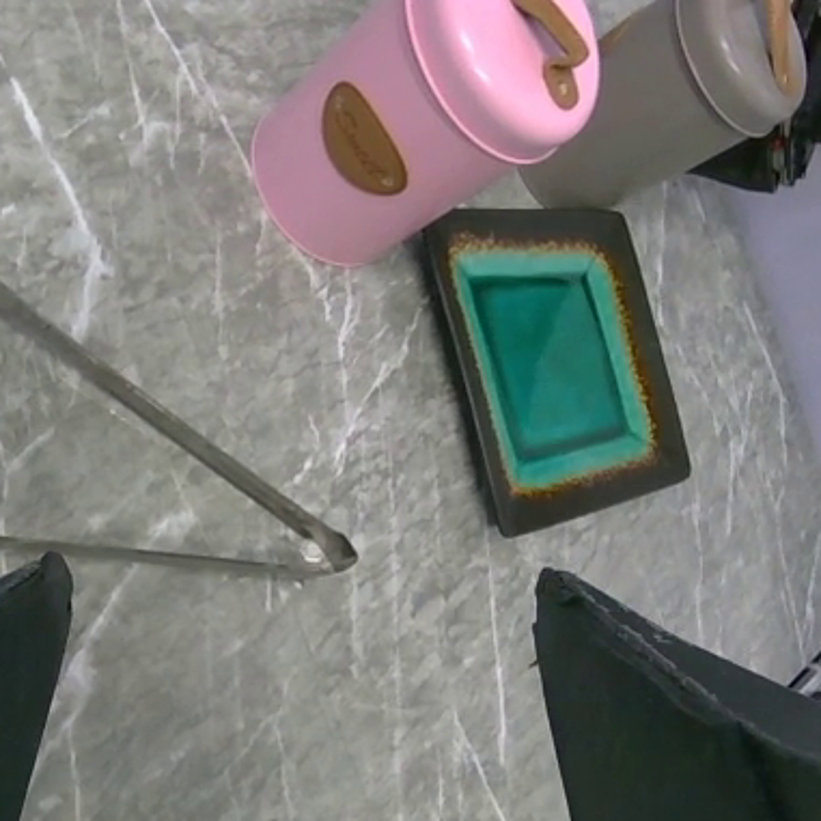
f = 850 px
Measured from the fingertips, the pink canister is thirty centimetres away.
